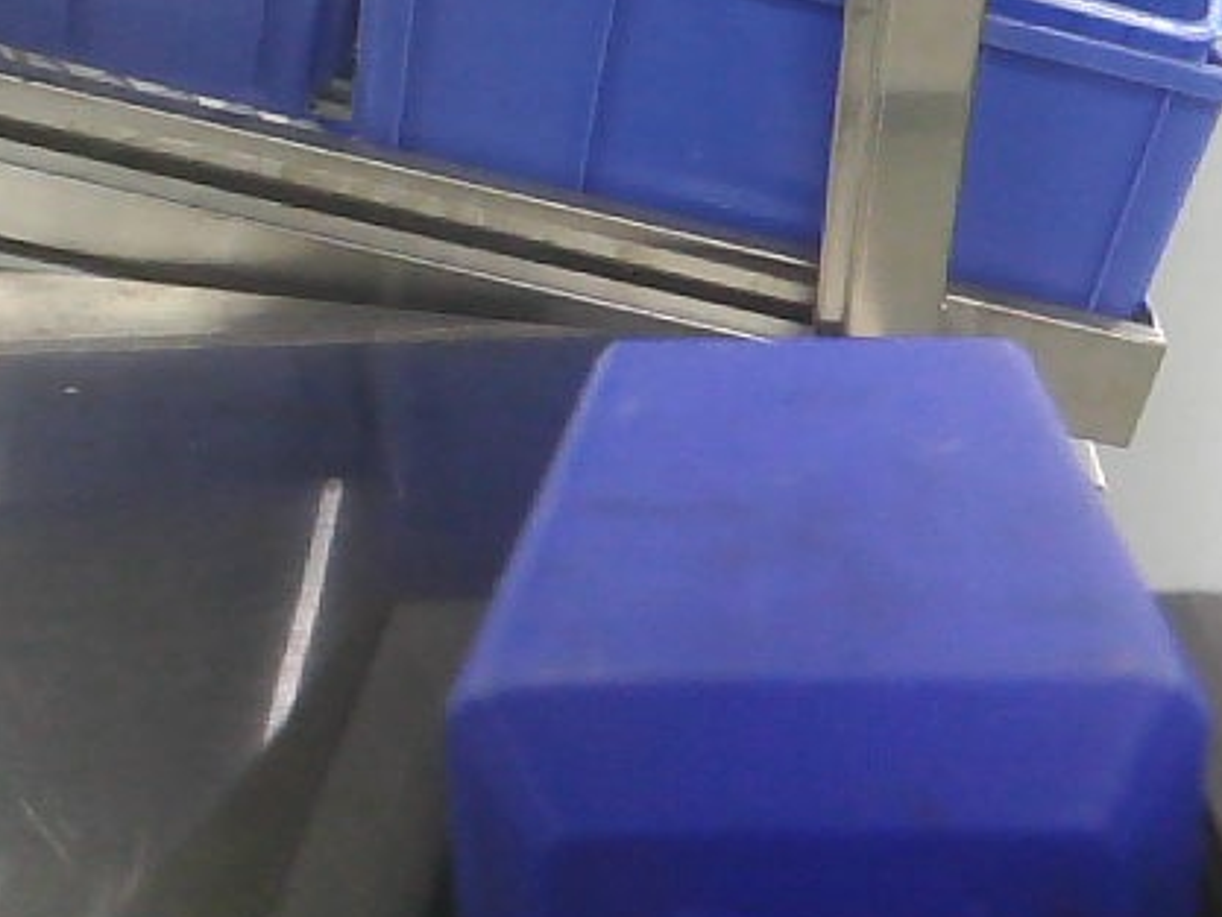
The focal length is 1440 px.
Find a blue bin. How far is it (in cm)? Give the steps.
Location: (830, 707)
Edges: (452, 695), (1200, 695)
Span in the image = 1200 - 452 = 748 px
Real span ~ 3.8 cm
Depth = focal length * real span / span in the image = 1440 * 3.8 / 748 = 7.3 cm
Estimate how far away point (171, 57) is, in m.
0.810
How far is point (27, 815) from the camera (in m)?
0.401
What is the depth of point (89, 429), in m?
0.589
